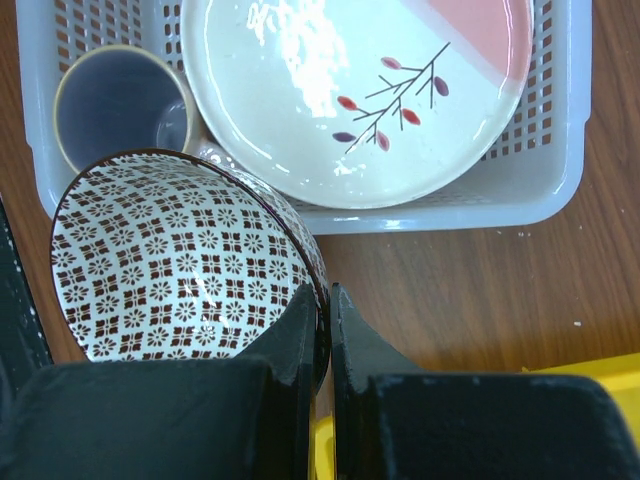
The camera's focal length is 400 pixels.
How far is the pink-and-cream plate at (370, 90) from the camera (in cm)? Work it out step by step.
True size ≈ 19.0 cm
Edges: (198, 104), (516, 104)
Size in pixels = 516 - 198 = 318 px
Depth = focal length * true size / size in pixels = 400 * 19.0 / 318 = 23.9 cm
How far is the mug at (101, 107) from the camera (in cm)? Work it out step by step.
True size ≈ 8.5 cm
Edges: (53, 115), (191, 93)
Size in pixels = sqrt((191 - 53)^2 + (115 - 93)^2) = 140 px
Depth = focal length * true size / size in pixels = 400 * 8.5 / 140 = 24.3 cm
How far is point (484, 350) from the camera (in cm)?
35.2
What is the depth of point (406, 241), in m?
0.35
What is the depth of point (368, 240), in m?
0.35
